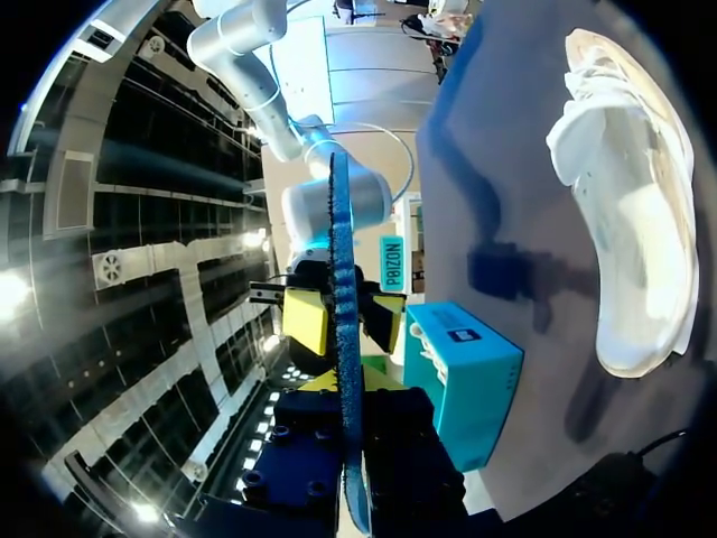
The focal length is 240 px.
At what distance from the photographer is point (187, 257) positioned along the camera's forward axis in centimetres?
468.5

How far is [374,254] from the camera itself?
2311 mm

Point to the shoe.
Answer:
(627, 224)

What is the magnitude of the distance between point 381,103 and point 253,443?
312.31 inches

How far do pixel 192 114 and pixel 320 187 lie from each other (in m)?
6.49

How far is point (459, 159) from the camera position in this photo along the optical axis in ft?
1.63

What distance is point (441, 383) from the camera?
680mm

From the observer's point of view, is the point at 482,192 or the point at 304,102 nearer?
the point at 482,192

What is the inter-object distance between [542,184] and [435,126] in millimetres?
519

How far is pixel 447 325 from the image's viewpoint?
1.519 ft

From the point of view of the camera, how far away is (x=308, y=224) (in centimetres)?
32.6

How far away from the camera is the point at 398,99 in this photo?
1771 mm

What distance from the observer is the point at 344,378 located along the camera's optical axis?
6.9 centimetres

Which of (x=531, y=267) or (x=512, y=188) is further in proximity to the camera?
(x=512, y=188)

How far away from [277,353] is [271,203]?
25.060 feet

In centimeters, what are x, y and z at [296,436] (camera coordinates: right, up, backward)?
(-2.0, -5.5, -6.5)

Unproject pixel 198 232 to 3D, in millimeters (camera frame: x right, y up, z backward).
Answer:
(-4012, 1079, -5023)

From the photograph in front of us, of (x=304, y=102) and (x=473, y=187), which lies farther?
(x=304, y=102)
